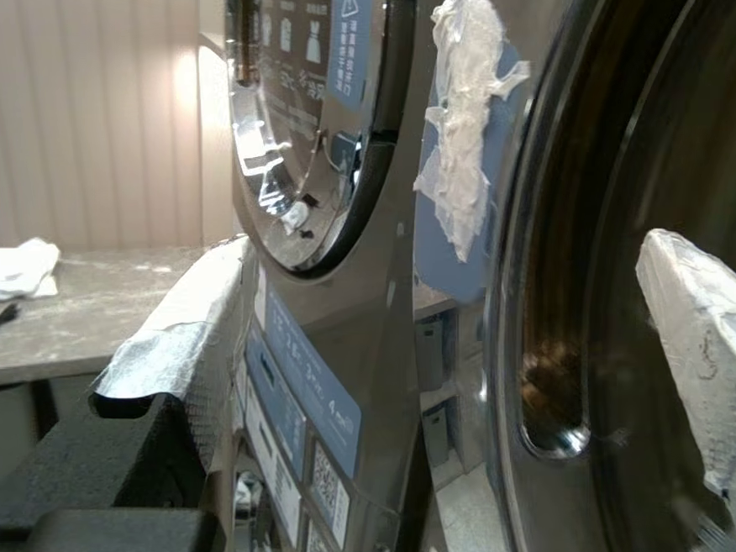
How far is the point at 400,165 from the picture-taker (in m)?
0.422

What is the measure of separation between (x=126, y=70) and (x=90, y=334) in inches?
25.21

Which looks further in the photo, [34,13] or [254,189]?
[34,13]

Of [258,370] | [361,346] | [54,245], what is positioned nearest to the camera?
[361,346]

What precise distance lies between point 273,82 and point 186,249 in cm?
103.1

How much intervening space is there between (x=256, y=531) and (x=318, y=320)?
2.386 ft

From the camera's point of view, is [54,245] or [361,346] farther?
[54,245]

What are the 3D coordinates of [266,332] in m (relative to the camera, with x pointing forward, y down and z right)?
(0.759, 0.076, -0.136)

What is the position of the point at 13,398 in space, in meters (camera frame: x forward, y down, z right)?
(1.204, 0.257, -0.742)

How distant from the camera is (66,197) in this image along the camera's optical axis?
145.6 cm

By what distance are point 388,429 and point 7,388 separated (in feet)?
3.413

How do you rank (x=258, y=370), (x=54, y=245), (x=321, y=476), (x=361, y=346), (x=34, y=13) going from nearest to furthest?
(x=361, y=346), (x=321, y=476), (x=258, y=370), (x=34, y=13), (x=54, y=245)

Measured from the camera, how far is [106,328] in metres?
1.276

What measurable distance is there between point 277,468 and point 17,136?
108.7cm

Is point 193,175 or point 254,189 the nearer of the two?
point 254,189

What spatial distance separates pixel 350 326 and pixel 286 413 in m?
0.260

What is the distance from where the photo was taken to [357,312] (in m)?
0.495

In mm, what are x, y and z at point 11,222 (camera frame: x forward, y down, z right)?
(1440, -136, -894)

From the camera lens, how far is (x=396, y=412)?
0.477 meters

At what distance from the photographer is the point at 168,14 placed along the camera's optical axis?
1.348 metres

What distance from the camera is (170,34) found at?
1.367 m

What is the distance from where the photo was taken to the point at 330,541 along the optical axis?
0.637 m

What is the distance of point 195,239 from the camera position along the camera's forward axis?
161.2 centimetres
